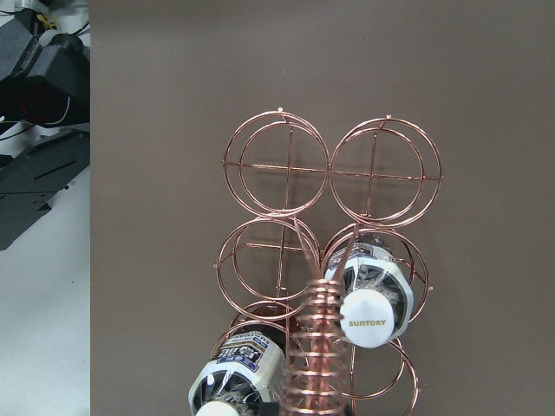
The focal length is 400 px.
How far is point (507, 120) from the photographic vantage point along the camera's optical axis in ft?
1.388

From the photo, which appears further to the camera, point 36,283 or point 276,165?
point 36,283

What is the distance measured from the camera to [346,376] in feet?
1.497

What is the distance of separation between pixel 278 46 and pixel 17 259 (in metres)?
0.497

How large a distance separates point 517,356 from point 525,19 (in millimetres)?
358

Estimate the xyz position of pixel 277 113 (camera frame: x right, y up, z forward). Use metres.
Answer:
(-0.001, 0.107, 0.445)

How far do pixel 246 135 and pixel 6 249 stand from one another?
1.413ft

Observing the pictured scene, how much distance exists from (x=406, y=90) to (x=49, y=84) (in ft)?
1.281

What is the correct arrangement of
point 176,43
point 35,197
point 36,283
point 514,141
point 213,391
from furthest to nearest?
point 36,283, point 35,197, point 176,43, point 514,141, point 213,391

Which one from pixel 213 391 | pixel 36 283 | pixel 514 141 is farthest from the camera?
pixel 36 283

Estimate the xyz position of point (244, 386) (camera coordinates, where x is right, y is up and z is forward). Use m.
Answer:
(-0.024, -0.128, 0.291)

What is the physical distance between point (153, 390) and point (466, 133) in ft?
1.526

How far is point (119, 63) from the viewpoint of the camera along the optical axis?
1.524 ft

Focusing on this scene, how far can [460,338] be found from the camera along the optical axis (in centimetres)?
44.2

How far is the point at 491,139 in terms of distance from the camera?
16.78 inches

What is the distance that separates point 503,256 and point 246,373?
305 mm

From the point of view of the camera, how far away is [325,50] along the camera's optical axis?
44.0 cm

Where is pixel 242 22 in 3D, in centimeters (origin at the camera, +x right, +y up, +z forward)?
(-3.9, 20.9, 44.7)

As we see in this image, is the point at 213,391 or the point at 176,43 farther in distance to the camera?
the point at 176,43

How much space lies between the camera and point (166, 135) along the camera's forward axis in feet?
1.524

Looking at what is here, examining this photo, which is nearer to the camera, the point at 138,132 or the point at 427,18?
the point at 427,18

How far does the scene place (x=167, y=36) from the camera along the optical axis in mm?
457

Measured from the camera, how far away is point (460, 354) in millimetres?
443
